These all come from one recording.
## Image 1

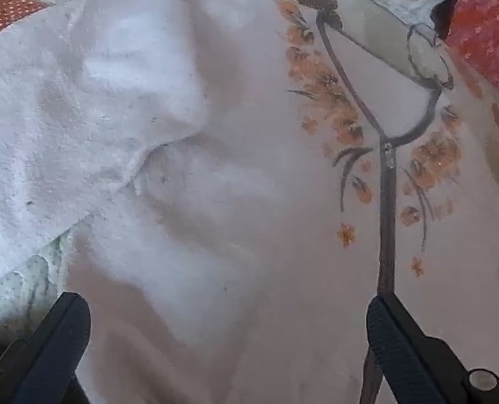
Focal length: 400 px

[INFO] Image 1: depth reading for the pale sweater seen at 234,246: 24.9 centimetres
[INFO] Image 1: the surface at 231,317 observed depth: 23.1 centimetres
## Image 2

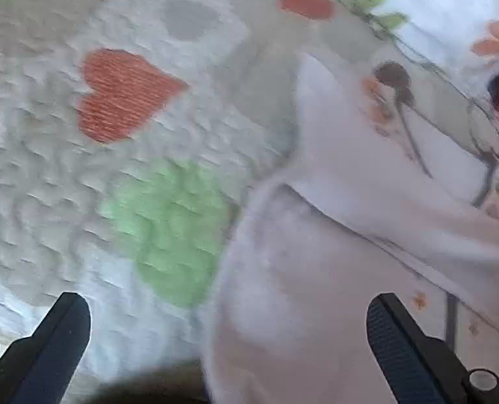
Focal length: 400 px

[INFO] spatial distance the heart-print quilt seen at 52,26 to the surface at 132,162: 14.0 centimetres
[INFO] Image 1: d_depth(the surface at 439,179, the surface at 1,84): 19.3 centimetres
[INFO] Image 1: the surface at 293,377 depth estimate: 23.7 centimetres
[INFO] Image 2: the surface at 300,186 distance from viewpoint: 31.4 centimetres
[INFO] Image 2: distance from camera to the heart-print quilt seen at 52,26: 27.3 centimetres
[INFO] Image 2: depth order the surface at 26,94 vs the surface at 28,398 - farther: the surface at 26,94
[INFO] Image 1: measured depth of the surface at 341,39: 42.4 centimetres
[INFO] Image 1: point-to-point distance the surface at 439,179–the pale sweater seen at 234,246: 26.3 centimetres
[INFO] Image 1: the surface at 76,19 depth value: 24.5 centimetres
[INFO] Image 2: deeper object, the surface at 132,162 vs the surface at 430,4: the surface at 430,4
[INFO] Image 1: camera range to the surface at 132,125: 22.7 centimetres
